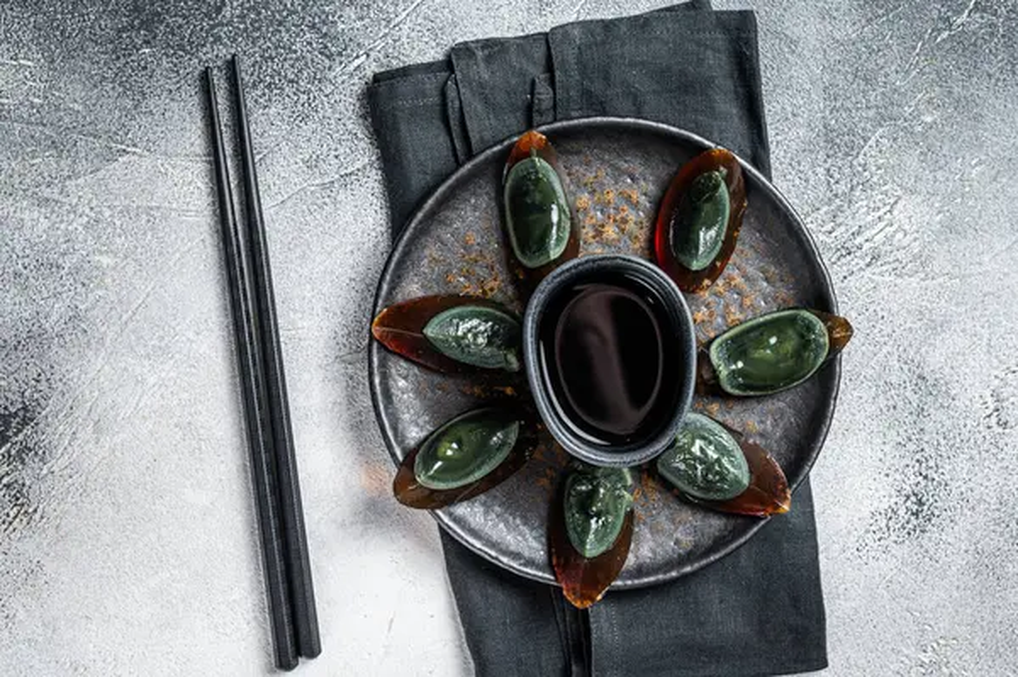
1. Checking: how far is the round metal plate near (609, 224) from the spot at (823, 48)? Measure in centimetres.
Straight line: 13.7 centimetres.
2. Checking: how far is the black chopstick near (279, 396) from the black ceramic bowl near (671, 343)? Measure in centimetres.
Straight line: 16.8 centimetres.
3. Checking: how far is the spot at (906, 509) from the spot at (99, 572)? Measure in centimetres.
Straight line: 34.2 centimetres.
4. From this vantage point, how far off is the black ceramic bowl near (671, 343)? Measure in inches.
Around 26.1 inches.
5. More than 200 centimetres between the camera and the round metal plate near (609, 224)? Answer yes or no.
no
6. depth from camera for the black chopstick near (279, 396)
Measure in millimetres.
725 millimetres.
